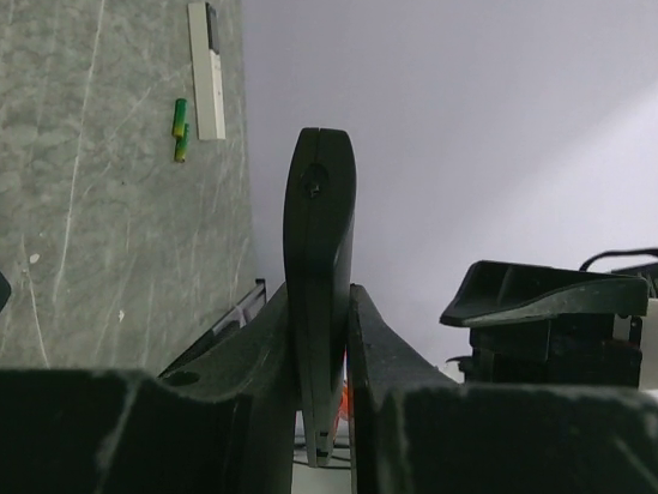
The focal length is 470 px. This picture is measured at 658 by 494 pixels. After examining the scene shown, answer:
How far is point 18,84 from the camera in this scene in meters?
0.273

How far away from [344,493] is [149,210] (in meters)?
0.488

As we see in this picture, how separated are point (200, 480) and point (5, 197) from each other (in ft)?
0.883

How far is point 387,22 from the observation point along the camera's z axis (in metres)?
0.767

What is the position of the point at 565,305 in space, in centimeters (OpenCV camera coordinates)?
(13.0, 3.2, 25.3)

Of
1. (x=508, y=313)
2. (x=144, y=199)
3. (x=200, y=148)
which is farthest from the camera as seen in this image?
(x=200, y=148)

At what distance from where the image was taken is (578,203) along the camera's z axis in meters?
0.787

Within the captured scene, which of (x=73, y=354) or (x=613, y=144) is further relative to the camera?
(x=613, y=144)

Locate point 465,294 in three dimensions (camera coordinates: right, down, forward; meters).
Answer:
(0.081, 0.028, 0.275)

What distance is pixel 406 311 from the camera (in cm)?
83.6

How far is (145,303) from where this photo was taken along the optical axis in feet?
1.382

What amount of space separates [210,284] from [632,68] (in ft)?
2.472

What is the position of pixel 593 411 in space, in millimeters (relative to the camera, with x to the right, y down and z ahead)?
(19, 12, 32)

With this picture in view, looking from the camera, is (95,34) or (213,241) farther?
(213,241)

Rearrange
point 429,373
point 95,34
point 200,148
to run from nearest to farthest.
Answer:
point 429,373 < point 95,34 < point 200,148

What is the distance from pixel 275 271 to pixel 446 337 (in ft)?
1.079

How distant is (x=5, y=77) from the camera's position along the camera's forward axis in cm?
26.4

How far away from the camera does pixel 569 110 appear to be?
2.511 feet

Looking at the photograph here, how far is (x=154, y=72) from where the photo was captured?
44.0 centimetres

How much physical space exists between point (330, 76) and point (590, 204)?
49.7 cm

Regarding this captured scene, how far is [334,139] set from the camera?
9.6 cm

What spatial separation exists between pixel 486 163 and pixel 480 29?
0.727 feet

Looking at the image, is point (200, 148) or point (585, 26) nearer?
point (200, 148)
